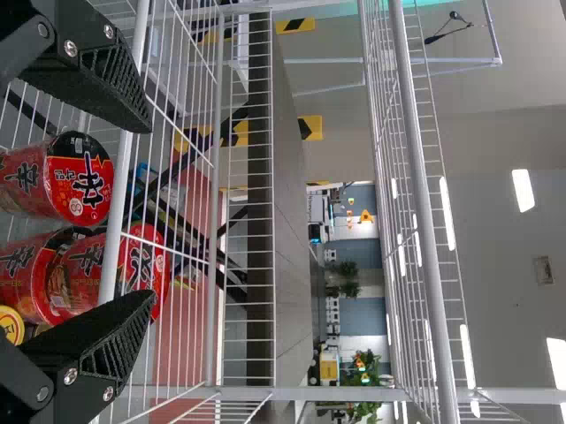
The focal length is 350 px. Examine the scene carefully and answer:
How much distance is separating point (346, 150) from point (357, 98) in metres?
0.305

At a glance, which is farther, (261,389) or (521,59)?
(521,59)

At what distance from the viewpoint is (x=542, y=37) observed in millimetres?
1649

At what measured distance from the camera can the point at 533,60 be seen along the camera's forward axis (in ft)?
5.321

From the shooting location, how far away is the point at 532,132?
1768 millimetres

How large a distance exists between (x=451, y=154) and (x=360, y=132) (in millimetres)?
642

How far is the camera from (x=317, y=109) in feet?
5.729

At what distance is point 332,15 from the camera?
1.904 m

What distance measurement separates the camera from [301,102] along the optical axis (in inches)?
69.88

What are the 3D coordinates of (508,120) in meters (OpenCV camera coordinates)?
(1.061, -0.431, 1.659)

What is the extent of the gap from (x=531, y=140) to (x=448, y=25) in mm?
756

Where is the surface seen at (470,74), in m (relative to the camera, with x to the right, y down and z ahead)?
(0.879, -0.653, 1.660)

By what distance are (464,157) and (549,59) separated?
61.0 cm

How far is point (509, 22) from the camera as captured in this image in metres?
1.703

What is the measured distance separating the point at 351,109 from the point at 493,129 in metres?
0.729

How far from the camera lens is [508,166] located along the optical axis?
2.168 m

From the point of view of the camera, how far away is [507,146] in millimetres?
1904

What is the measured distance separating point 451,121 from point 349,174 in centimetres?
73.3

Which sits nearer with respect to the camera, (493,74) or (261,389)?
(261,389)

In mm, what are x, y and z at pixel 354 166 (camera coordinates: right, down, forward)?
(410, -266, 2130)
